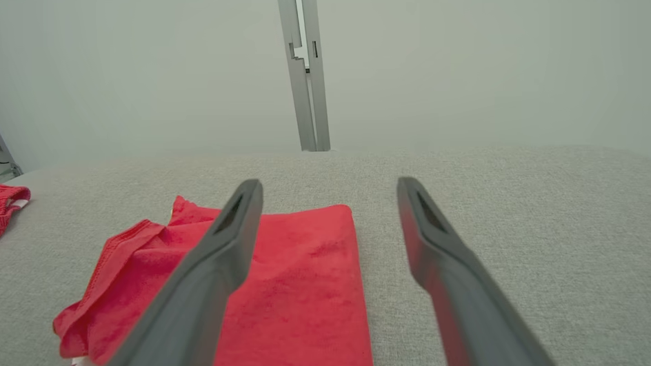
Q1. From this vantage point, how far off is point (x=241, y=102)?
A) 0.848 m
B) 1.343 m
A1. A

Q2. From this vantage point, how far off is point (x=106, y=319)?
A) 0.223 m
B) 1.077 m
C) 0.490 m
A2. A

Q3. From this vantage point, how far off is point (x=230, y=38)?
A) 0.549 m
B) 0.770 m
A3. B

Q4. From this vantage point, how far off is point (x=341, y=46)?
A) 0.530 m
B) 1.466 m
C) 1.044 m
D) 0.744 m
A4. D

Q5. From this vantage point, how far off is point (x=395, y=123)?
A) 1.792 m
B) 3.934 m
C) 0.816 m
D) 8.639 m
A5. C

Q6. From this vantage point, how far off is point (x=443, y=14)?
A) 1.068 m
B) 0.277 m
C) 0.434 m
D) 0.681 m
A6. D

